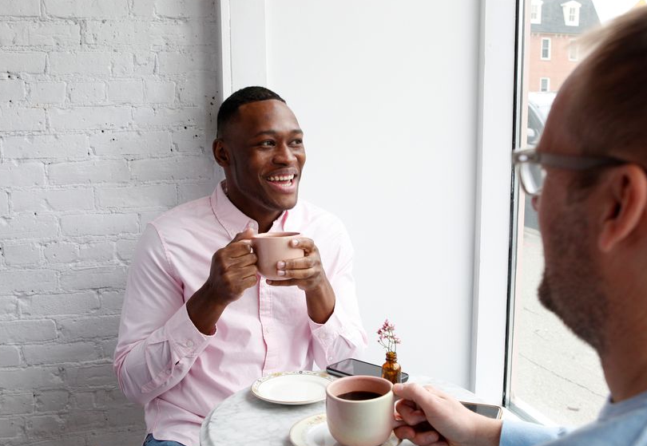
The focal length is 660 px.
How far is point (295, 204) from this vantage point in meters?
1.89

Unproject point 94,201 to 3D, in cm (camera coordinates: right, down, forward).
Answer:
(-74, -7, 213)

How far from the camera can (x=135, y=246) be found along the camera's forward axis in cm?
218

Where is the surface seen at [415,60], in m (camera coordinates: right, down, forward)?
(0.32, -0.56, 2.31)

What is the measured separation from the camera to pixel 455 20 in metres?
2.33

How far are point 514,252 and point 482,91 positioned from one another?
1.96ft

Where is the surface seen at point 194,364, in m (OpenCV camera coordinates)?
(-0.35, 0.38, 1.77)

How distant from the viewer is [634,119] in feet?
2.07

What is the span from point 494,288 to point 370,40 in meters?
0.99

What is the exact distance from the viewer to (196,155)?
217cm

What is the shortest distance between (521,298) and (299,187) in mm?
951

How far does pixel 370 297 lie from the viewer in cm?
234

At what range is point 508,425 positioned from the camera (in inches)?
43.0

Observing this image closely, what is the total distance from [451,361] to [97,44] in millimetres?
1638

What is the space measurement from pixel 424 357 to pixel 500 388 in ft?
1.09

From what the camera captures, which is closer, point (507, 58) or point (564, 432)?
point (564, 432)

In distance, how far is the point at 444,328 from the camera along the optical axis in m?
2.44

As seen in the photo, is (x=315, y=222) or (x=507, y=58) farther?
(x=507, y=58)

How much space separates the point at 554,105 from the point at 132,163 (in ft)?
5.37

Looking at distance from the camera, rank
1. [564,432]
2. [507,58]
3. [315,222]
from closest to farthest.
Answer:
[564,432] → [315,222] → [507,58]

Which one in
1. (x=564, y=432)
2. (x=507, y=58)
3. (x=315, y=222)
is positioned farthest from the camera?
(x=507, y=58)

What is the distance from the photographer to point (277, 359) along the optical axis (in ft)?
5.96

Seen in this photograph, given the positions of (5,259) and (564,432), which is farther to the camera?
(5,259)
